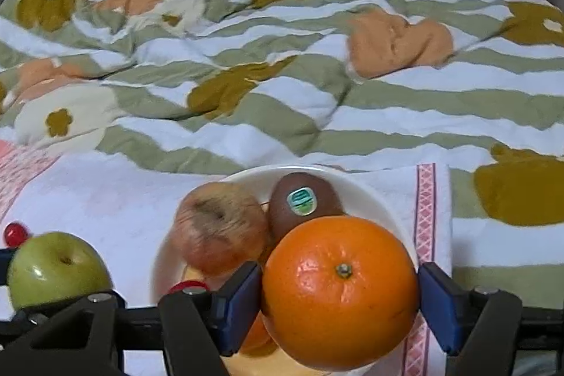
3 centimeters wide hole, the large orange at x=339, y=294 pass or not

No.

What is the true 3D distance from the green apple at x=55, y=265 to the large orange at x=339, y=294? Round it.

12 centimeters.

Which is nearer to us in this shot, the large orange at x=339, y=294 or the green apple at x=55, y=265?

The large orange.

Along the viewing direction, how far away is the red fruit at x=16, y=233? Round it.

35 centimeters.

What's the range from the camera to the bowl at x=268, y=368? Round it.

28 centimeters.

